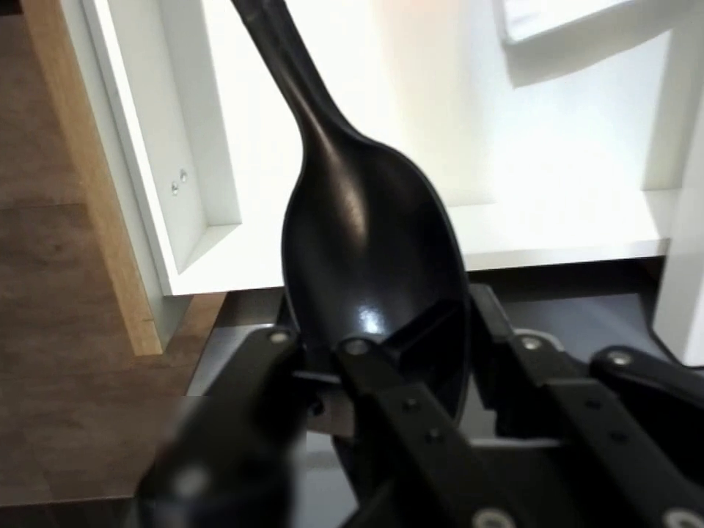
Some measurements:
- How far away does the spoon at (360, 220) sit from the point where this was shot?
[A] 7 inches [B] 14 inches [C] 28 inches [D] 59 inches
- A
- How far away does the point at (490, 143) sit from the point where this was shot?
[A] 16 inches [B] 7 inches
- A
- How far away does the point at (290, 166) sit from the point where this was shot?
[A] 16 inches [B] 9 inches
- A
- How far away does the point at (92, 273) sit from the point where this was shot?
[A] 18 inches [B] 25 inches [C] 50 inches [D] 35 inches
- C
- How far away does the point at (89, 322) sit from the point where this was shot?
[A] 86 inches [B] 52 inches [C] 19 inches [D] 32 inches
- B
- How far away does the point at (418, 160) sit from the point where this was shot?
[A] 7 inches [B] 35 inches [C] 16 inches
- C
